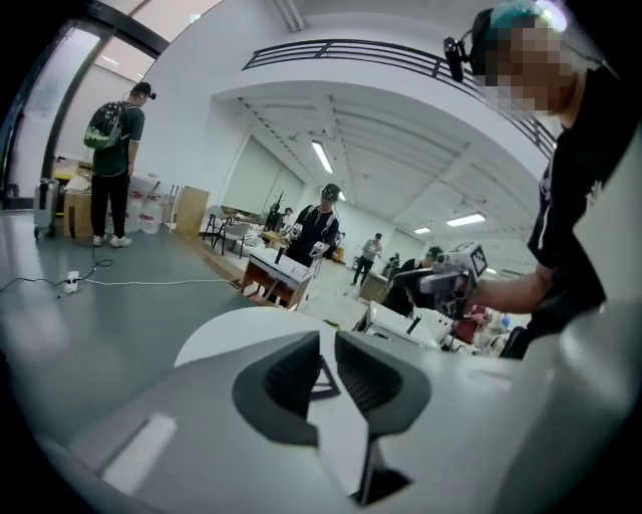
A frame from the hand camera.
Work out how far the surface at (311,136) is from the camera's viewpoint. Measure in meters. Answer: Roughly 2.69 meters.
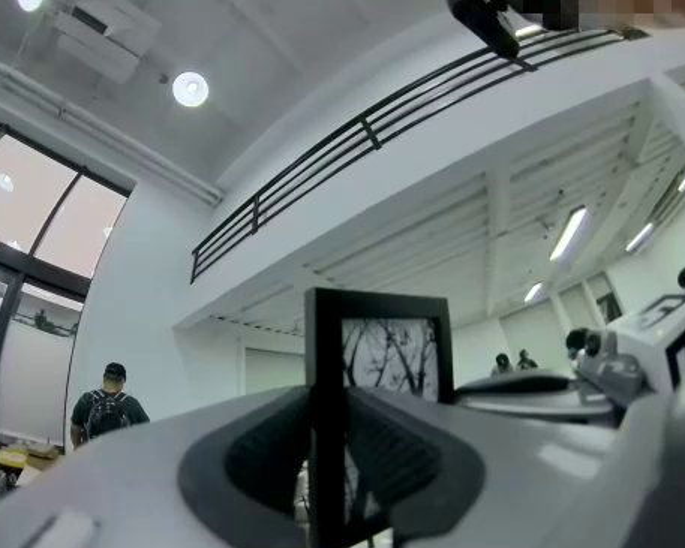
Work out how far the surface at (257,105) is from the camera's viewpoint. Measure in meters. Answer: Roughly 3.17 meters.
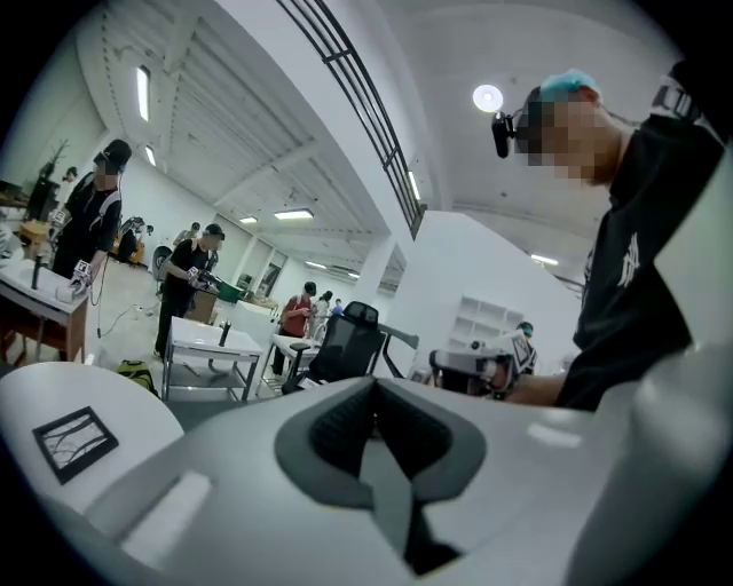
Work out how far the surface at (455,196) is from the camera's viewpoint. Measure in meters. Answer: Roughly 5.42 meters.
